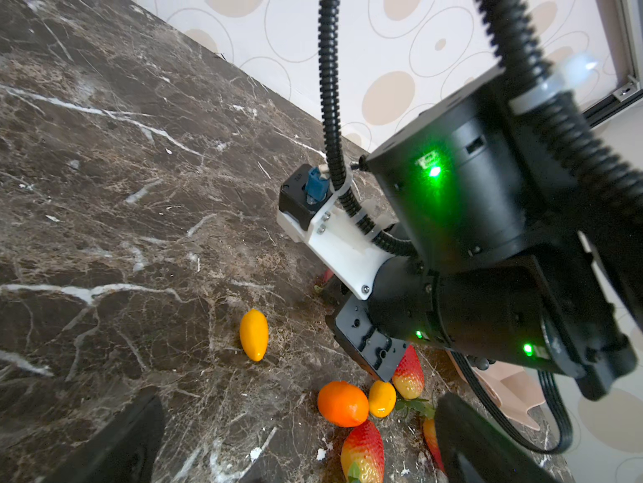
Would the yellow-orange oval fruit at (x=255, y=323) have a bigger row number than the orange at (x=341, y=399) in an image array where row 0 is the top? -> no
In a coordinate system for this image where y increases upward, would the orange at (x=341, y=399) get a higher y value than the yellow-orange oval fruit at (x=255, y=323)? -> no
